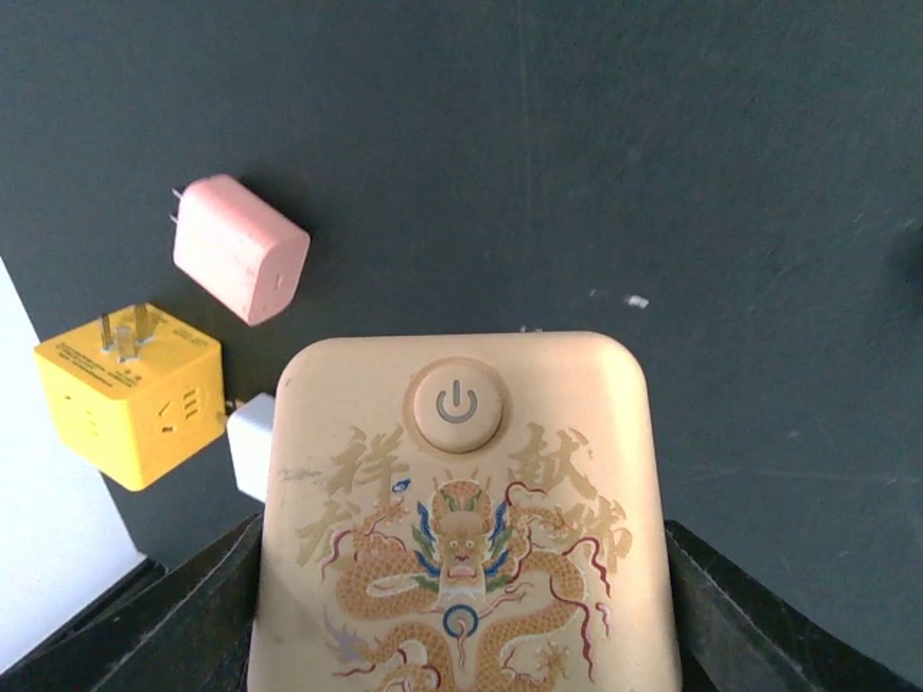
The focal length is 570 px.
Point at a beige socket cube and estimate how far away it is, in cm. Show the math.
Pixel: (485, 555)
Opposite edges: (266, 512), (661, 512)
Size in the image = 661 - 266 = 395 px
Physical size ~ 5.6 cm
Distance from the camera = focal length * physical size / size in the image = 570 * 5.6 / 395 = 8.1 cm
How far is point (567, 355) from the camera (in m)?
0.084
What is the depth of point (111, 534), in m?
0.487
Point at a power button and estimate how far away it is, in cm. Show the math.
Pixel: (456, 400)
Opposite edges: (413, 407), (502, 407)
Size in the image = 502 - 413 = 89 px
Physical size ~ 1.3 cm
Distance from the camera = focal length * physical size / size in the image = 570 * 1.3 / 89 = 8.3 cm
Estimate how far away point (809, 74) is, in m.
0.130
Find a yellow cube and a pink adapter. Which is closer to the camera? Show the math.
Yellow cube: at (133, 382), depth ~ 24.9 cm
Pink adapter: at (238, 248), depth ~ 20.8 cm
Depths: 20.8 < 24.9
Closer to the camera: pink adapter
